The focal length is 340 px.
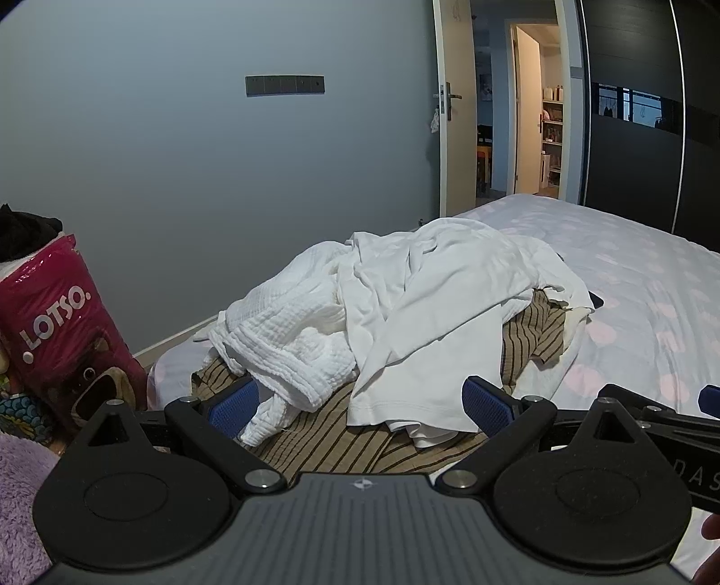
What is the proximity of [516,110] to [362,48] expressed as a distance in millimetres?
2718

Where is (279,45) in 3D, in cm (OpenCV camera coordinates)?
(-42.0, -129.6, 131.8)

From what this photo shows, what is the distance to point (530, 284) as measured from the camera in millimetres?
430

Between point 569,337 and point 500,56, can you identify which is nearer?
point 569,337

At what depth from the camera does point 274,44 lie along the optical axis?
130.0cm

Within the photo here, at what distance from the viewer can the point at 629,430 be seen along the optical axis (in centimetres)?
6.6

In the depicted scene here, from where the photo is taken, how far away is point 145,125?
1067mm

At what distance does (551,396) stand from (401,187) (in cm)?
214.8

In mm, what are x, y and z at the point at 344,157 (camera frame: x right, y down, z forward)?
(-102, -835, 1873)

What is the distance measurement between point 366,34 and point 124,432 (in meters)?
2.274

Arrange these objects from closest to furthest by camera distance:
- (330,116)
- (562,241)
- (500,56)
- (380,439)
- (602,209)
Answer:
(380,439) → (562,241) → (330,116) → (602,209) → (500,56)

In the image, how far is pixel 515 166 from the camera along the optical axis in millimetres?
3596

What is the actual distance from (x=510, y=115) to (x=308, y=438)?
14.375 feet

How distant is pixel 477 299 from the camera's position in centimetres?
38.8

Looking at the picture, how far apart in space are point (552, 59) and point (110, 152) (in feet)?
17.516

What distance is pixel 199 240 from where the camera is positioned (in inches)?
57.62

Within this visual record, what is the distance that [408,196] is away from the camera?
2386 mm

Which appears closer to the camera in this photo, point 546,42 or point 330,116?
point 330,116

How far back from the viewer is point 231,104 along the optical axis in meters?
1.304

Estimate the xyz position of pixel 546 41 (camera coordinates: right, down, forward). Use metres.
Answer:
(2.720, -3.754, 3.219)

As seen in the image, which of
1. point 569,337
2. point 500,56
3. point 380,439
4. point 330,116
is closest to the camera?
point 380,439

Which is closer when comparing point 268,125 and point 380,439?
point 380,439

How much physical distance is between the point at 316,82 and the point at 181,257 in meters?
1.170
